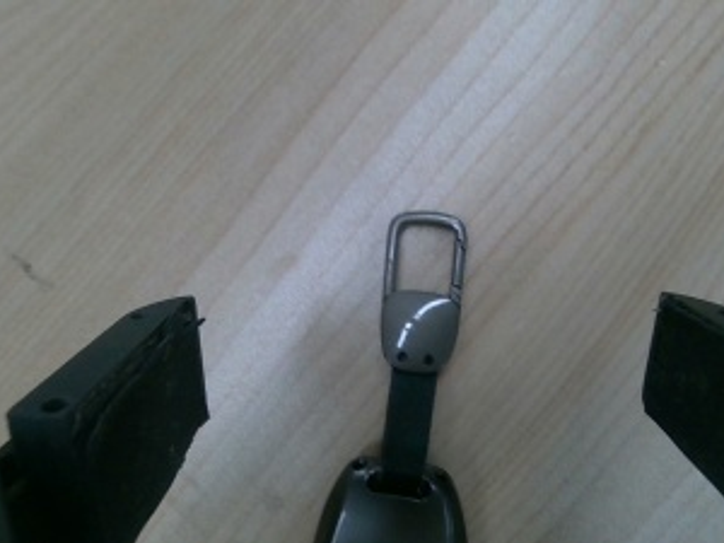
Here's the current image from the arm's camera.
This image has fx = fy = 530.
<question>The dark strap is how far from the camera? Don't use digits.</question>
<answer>Fourteen centimetres</answer>
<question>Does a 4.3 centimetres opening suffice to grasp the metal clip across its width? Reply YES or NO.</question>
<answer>YES</answer>
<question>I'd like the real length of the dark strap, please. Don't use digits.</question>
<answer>Three centimetres</answer>
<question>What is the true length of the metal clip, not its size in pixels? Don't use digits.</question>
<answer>Four centimetres</answer>
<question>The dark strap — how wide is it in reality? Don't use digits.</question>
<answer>One centimetre</answer>
